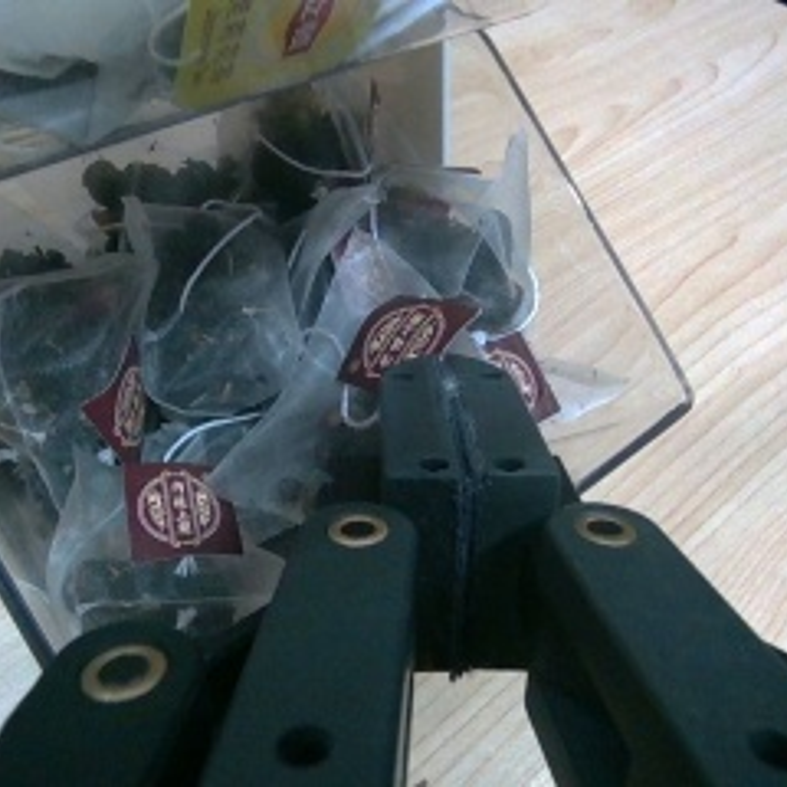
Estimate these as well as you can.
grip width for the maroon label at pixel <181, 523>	1.8 cm
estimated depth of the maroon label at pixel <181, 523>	13.0 cm
